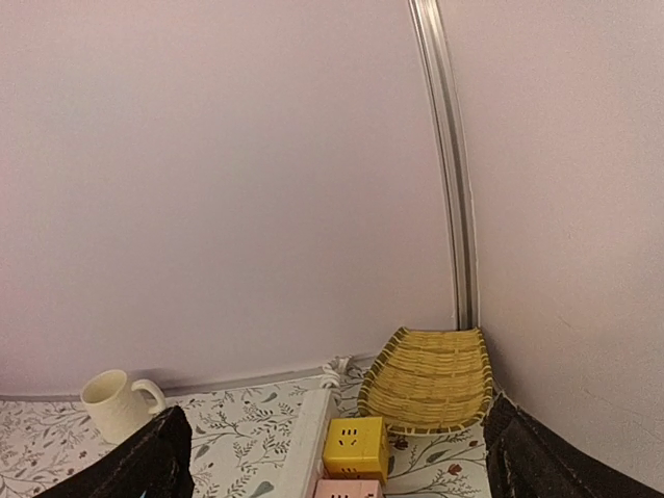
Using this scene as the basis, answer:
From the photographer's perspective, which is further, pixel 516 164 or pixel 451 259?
pixel 451 259

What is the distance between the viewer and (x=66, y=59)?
1.257ft

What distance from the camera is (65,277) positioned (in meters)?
0.498

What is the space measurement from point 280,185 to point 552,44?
366 millimetres

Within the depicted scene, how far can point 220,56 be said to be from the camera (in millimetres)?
409

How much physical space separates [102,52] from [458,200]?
1.846 feet

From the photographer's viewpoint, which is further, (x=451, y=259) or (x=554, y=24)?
(x=451, y=259)

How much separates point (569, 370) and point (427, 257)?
0.913 feet

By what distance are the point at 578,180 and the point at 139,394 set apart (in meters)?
0.623

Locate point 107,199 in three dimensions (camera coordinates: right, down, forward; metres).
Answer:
(-0.340, -0.075, 0.461)

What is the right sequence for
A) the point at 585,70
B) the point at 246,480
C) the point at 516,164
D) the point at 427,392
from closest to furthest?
the point at 585,70 → the point at 516,164 → the point at 246,480 → the point at 427,392

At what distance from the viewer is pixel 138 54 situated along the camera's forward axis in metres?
0.396

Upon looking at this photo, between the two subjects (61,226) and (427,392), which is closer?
(427,392)

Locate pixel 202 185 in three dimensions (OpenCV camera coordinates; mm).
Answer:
(-180, -88, 465)

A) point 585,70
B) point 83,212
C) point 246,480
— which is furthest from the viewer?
point 83,212

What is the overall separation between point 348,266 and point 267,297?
129mm

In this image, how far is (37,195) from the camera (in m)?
0.449

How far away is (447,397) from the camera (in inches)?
16.26

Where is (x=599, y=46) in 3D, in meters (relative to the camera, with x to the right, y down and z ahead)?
(0.172, -0.130, 0.156)

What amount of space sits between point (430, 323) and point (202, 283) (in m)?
0.366

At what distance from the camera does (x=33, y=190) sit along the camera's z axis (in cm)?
44.6

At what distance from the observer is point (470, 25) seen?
12.44 inches

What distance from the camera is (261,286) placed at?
0.519 meters
